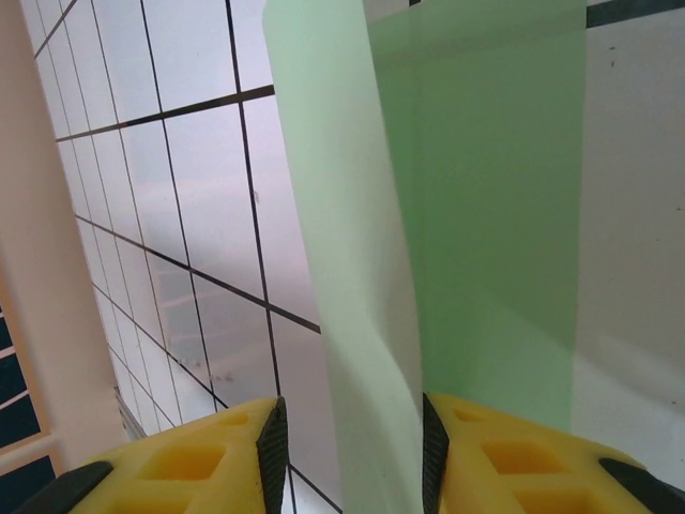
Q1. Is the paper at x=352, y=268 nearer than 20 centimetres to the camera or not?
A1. yes

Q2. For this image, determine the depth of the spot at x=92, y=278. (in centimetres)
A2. around 60.7 centimetres

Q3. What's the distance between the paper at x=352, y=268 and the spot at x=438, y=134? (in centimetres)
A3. around 6.0 centimetres

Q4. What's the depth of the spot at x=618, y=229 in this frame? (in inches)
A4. around 3.5 inches

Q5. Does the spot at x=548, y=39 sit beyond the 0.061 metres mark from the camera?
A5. yes

